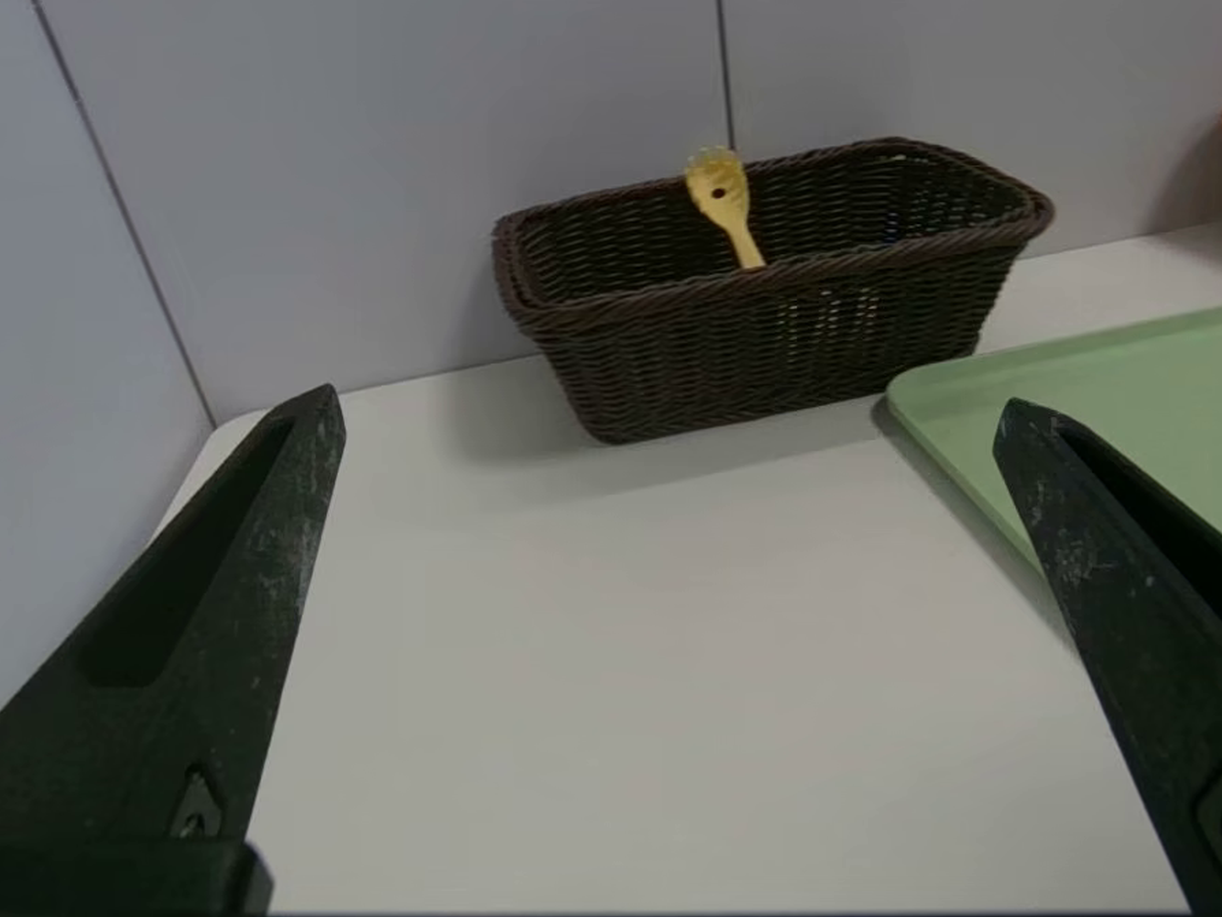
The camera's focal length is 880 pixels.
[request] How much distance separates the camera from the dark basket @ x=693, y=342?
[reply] 461 millimeters.
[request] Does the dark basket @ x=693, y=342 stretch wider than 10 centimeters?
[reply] yes
